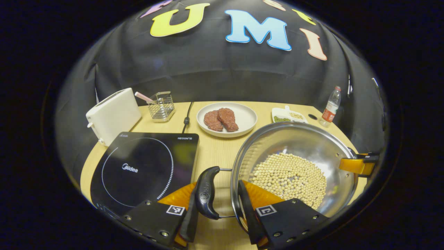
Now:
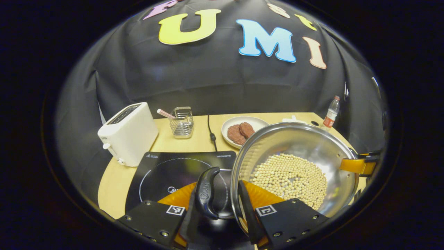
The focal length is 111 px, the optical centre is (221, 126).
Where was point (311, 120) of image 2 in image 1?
[308, 113]
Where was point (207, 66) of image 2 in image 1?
[193, 53]
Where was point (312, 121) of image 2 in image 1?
[309, 114]
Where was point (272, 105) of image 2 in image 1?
[264, 94]
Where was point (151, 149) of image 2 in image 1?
[130, 131]
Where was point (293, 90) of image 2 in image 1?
[289, 79]
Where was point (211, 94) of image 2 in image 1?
[197, 81]
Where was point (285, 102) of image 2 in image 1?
[279, 93]
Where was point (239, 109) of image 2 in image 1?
[226, 97]
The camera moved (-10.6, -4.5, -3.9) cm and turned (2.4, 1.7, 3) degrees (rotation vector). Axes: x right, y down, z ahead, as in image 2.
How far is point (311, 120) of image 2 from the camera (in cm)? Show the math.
In image 1: (308, 113)
Lens distortion: too large to triangulate
Estimated depth ≈ 54.4 cm
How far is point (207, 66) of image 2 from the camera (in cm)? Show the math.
In image 1: (193, 53)
Lens distortion: too large to triangulate
Estimated depth ≈ 48.6 cm
